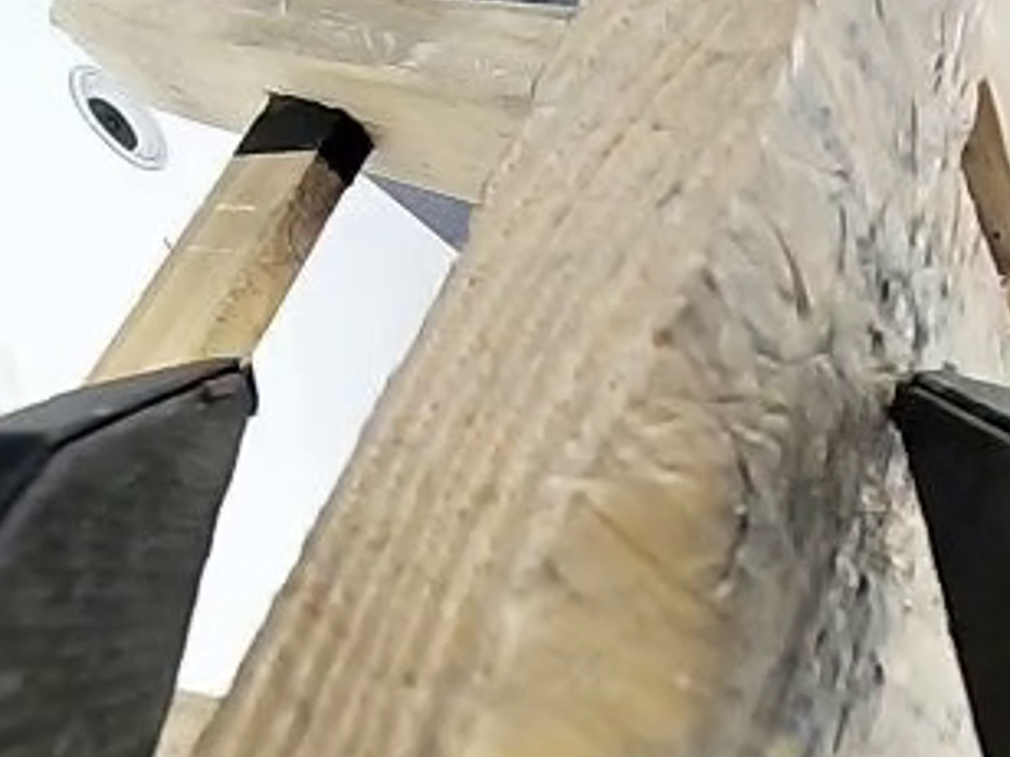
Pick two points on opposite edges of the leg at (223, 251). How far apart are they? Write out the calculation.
Real span ≈ 1.9 cm
Edges: (184, 226), (286, 292)
Span in pixels = √((286 − 184)² + (292 − 226)²) = 121 px
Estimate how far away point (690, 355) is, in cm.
7.4
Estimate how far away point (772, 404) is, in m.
0.082
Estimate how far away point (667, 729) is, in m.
0.069
